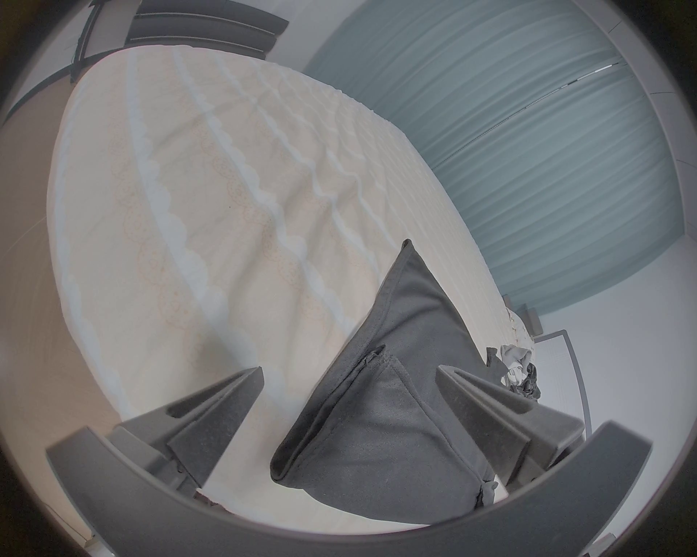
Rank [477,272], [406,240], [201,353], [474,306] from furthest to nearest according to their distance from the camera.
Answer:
[477,272] → [474,306] → [406,240] → [201,353]

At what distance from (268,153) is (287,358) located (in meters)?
0.194

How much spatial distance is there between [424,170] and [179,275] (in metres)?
1.037

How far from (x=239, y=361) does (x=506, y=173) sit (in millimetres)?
1765

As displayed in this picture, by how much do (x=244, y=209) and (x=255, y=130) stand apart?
0.124 metres

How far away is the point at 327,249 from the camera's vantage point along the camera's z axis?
17.4cm

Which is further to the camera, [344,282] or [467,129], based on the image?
[467,129]

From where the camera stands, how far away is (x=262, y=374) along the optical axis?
9.4 centimetres

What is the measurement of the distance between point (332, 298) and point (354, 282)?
0.108 feet

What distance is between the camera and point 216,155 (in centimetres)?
12.4

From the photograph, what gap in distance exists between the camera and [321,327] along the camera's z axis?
139mm

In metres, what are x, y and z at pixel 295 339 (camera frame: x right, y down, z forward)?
(-0.035, 0.041, 0.122)

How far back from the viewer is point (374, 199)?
27.6 cm

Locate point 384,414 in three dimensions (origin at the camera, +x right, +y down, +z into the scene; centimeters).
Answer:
(3.0, 10.9, 13.0)

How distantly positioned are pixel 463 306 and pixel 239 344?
44.2 cm

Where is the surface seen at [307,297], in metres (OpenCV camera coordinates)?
(-0.030, 0.014, 0.141)

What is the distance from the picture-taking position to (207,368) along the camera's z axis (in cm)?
8.0

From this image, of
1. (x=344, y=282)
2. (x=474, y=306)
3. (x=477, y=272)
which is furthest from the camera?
(x=477, y=272)

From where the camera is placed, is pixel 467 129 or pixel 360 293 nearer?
pixel 360 293

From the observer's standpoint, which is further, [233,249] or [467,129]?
[467,129]

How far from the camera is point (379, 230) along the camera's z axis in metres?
0.250

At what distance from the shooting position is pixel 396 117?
121.0cm

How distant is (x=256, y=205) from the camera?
0.446 feet
